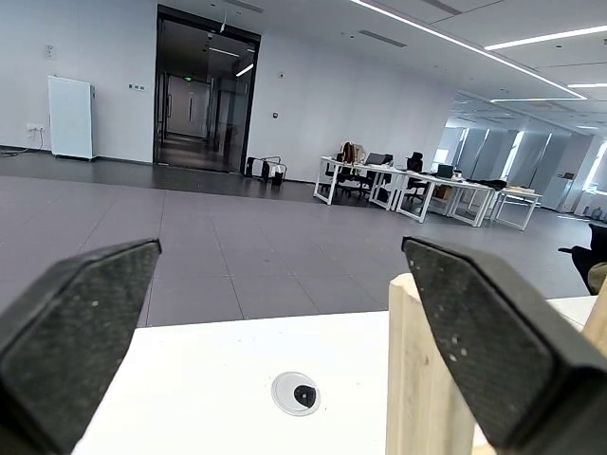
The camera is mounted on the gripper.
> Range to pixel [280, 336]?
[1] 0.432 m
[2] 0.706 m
1
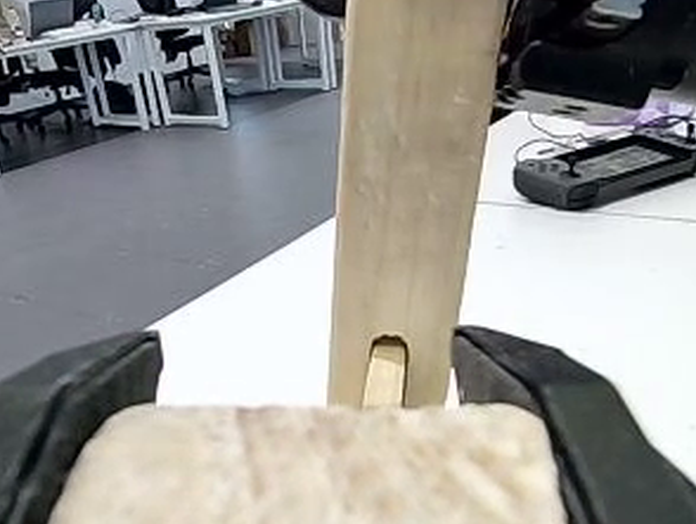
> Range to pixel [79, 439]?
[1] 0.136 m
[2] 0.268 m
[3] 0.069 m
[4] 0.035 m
3
